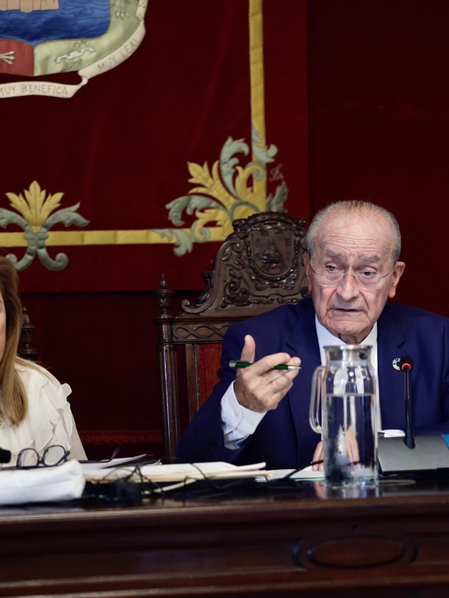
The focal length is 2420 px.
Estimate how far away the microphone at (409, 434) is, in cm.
508.6
